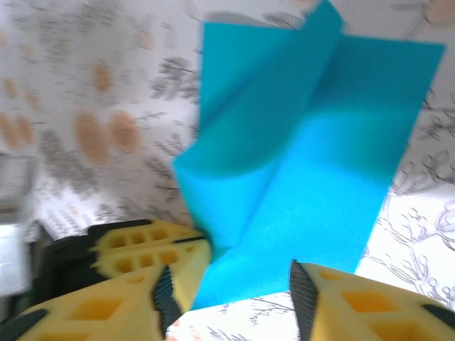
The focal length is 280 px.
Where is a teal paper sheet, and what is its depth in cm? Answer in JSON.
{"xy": [310, 108], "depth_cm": 11.3}
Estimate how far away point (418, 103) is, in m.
0.097
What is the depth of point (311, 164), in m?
0.122
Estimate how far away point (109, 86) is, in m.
0.180
